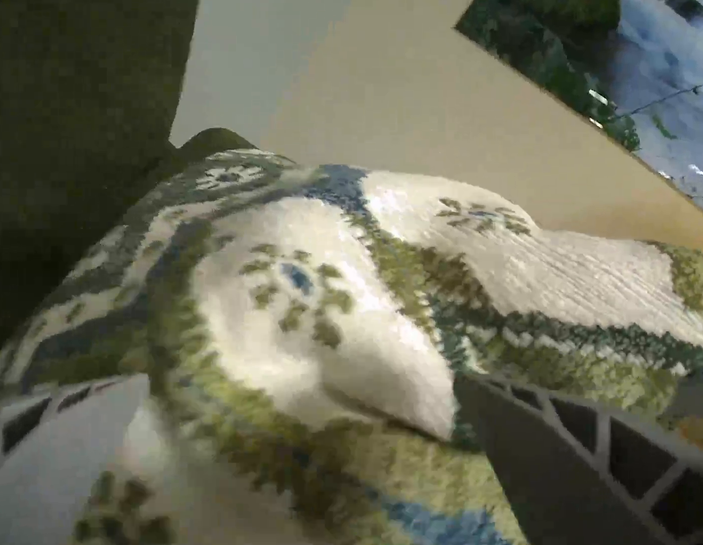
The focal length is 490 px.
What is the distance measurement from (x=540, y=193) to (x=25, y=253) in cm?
127.1

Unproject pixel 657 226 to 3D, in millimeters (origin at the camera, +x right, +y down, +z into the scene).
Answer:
(806, -115, 1273)

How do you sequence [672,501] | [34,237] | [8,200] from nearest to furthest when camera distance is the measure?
1. [672,501]
2. [8,200]
3. [34,237]

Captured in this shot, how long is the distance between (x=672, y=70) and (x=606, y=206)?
0.390 m

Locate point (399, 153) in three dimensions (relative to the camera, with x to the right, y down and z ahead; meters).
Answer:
(0.158, -0.370, 1.526)

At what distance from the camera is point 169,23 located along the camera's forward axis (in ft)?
1.928

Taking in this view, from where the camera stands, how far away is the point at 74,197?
1.760 ft

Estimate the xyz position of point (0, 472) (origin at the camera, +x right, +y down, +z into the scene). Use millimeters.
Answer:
(-52, 31, 64)

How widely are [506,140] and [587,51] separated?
31.6 cm

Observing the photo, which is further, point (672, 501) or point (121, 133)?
point (121, 133)

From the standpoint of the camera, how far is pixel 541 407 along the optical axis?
91 mm

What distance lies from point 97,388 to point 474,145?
1.457 meters

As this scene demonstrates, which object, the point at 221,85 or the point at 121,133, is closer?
the point at 121,133

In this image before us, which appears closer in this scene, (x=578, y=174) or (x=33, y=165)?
(x=33, y=165)

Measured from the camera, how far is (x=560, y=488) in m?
0.081

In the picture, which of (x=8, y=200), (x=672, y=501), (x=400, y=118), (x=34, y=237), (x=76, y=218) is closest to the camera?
(x=672, y=501)

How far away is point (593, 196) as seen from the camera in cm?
132.5

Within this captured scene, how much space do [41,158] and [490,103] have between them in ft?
4.038

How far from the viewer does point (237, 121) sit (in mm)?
1496

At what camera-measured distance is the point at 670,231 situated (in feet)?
4.139

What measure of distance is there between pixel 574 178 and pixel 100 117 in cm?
121.6

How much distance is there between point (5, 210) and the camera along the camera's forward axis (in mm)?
467

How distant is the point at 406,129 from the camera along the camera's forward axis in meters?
1.504
